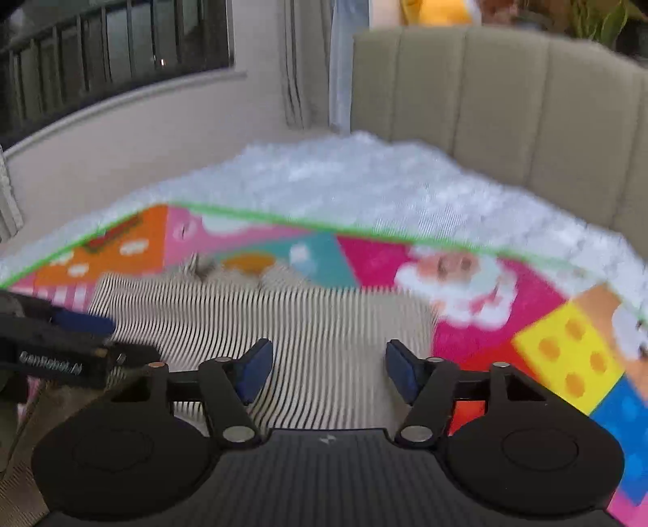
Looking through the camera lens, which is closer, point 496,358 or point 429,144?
point 496,358

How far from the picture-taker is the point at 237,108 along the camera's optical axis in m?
1.284

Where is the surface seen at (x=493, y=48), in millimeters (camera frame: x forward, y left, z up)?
(379, -304, 427)

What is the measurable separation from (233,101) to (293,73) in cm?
33.1

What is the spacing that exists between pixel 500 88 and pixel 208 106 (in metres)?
1.278

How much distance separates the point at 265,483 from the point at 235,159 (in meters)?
0.650

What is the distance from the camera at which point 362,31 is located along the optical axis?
62.1 centimetres

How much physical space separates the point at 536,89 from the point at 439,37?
24.2cm

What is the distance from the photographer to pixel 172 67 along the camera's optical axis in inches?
41.16

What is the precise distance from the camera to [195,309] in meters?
0.211

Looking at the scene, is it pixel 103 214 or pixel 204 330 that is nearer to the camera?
pixel 204 330

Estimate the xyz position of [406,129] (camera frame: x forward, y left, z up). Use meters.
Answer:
(0.640, -0.180, 0.349)

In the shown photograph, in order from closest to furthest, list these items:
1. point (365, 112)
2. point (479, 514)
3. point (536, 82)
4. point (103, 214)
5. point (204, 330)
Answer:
point (479, 514), point (204, 330), point (536, 82), point (103, 214), point (365, 112)

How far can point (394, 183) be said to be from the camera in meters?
0.467

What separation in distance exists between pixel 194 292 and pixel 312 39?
5.039 ft

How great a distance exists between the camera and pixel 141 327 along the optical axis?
201mm

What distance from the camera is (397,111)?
0.638 metres

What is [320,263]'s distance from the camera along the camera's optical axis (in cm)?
29.1

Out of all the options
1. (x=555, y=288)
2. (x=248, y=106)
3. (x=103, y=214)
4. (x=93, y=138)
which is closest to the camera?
(x=555, y=288)

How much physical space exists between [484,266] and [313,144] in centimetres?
51.8

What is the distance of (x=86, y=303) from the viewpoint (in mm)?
237

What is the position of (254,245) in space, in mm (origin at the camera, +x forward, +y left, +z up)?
(299, 76, 33)

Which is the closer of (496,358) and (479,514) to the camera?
(479,514)
